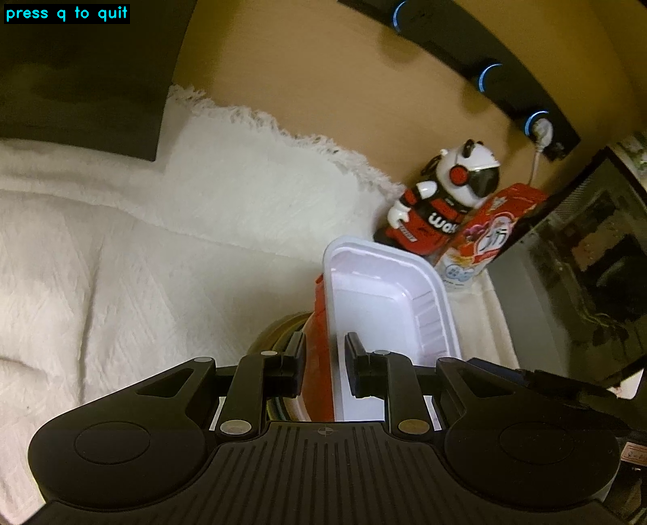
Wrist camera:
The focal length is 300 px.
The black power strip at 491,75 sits 32.0 cm from the camera.
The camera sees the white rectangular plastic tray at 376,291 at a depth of 25.2 cm.
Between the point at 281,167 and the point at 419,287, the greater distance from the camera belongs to the point at 281,167.
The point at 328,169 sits 44.6 cm from the camera.
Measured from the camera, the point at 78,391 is 19.1 cm away.
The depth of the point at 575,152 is 43.6 cm.
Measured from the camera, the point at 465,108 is 39.9 cm away.
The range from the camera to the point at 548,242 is 50.4 cm.
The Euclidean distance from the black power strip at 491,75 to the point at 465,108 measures 8.2 cm.
